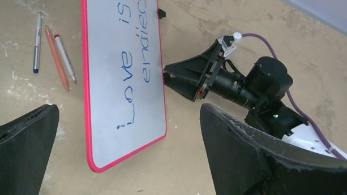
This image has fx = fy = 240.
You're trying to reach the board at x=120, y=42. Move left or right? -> left
